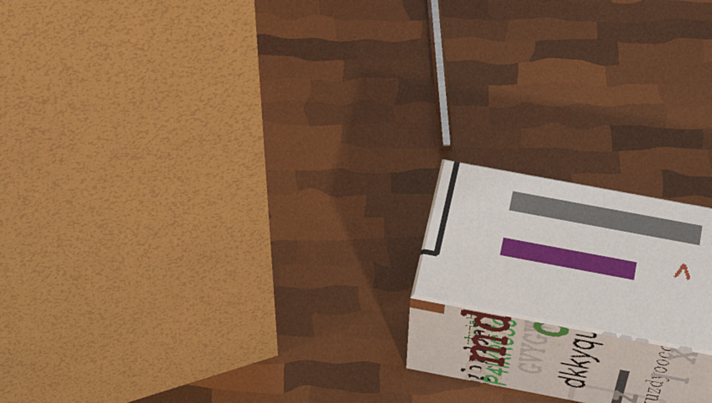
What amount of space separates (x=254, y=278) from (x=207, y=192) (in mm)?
47

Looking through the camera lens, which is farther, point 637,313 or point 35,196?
point 637,313

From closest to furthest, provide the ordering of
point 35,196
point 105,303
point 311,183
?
point 35,196
point 105,303
point 311,183

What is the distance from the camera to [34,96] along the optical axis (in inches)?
15.67

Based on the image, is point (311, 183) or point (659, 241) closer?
point (659, 241)

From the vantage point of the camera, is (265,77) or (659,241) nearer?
(659,241)

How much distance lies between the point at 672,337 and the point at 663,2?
0.147m

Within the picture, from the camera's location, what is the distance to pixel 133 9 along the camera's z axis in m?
0.386

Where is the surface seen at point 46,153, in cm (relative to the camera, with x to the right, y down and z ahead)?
(-6.7, -1.0, 41.6)

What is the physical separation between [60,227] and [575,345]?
141mm

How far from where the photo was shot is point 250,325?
1.682ft

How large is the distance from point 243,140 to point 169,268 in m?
0.051

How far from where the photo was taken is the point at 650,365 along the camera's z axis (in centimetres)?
49.9

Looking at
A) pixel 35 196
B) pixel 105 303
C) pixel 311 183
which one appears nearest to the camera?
pixel 35 196

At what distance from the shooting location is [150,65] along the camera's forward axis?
15.86 inches

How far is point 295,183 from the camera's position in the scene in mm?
563

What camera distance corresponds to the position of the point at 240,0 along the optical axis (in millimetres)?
395

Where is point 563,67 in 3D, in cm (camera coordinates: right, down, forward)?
(6.4, -4.1, 58.5)

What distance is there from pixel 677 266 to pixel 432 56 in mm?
121

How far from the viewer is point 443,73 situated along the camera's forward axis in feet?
1.901

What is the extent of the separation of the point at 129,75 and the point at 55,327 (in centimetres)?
9.9

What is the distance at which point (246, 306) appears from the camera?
0.503 m

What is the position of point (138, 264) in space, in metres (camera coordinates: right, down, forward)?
(-0.053, 0.015, 0.467)
